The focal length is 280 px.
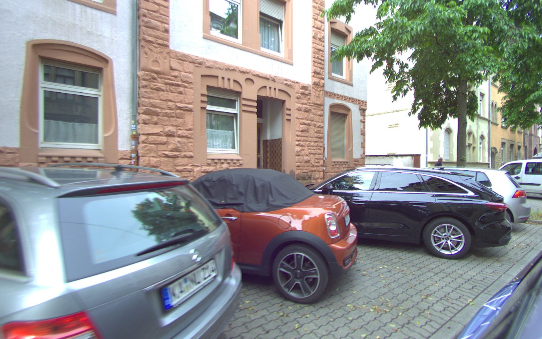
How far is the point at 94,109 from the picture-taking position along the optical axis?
23.0 ft

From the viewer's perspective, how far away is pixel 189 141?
7759mm

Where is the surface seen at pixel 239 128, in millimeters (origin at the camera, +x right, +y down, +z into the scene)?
(-891, -1157, 8965)

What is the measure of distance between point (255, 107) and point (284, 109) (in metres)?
1.34

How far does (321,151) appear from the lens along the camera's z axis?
11015 millimetres

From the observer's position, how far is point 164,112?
7328 millimetres

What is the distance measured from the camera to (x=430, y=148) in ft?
61.0

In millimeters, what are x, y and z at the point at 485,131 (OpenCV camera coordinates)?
(18344, -2813, 23619)

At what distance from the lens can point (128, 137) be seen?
276 inches

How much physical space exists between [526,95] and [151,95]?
23.5 m

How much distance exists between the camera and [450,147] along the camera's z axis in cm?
1976

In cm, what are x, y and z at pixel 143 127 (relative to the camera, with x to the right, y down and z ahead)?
(-310, -94, 702)

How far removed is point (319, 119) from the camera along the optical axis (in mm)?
10912

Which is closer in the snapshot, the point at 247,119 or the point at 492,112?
the point at 247,119

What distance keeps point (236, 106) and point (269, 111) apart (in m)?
2.17

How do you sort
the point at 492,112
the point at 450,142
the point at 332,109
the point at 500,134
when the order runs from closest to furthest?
the point at 332,109 → the point at 450,142 → the point at 492,112 → the point at 500,134

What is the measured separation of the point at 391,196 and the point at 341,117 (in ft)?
26.4

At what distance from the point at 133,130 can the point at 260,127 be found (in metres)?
5.14

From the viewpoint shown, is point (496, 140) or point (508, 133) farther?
point (508, 133)

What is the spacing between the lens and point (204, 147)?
8043 mm

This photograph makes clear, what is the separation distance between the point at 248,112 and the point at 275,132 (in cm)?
191

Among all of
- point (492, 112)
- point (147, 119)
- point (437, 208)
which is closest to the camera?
point (437, 208)

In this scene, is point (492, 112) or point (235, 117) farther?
point (492, 112)
